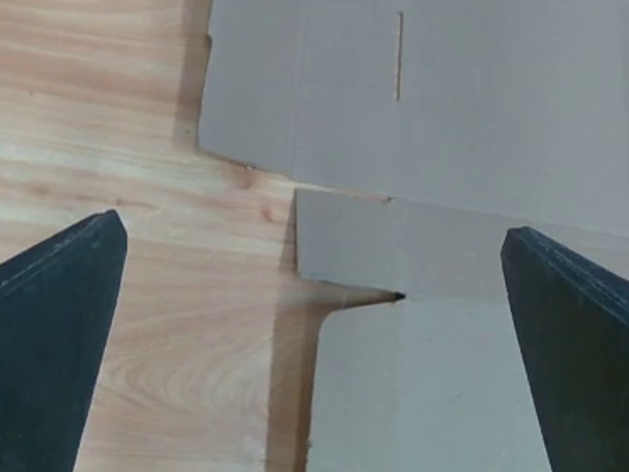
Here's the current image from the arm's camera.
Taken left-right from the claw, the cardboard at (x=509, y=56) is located 0.13 metres to the right.
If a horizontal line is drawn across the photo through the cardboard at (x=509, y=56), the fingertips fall below it.
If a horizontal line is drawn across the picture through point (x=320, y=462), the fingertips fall above it.
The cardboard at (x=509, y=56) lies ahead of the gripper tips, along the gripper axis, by 0.26 metres.
